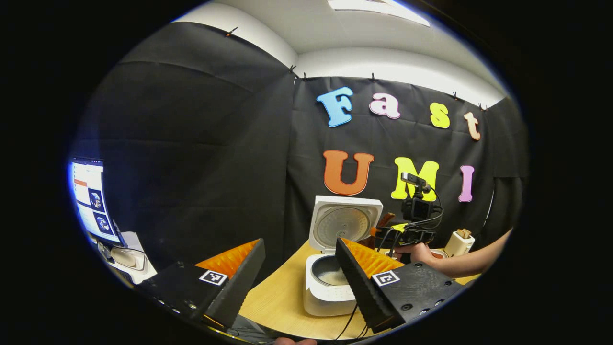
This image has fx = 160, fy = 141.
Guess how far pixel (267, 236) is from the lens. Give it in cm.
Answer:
90.8
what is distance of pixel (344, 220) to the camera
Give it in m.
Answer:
0.477
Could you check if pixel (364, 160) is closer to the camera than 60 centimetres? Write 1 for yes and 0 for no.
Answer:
0
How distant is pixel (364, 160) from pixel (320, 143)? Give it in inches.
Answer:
13.2
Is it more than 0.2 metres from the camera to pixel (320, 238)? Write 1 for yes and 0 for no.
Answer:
1
